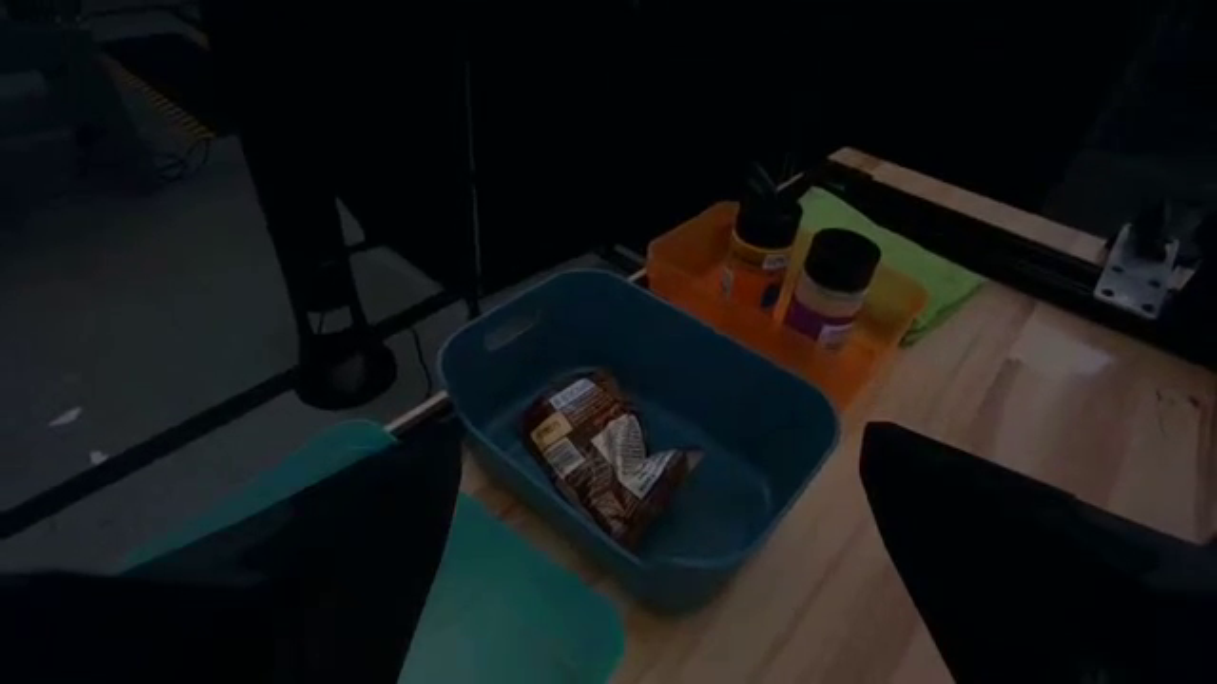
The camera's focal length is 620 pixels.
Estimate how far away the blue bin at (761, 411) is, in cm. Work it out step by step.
Real size ~ 21.6 cm
Edges: (502, 303), (771, 532)
Size in pixels = sqrt((771 - 502)**2 + (532 - 303)**2) = 353 px
Distance from the camera = focal length * real size / size in pixels = 620 * 21.6 / 353 = 37.9 cm
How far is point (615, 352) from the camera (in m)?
0.437
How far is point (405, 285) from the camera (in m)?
1.950
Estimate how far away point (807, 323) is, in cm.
42.6
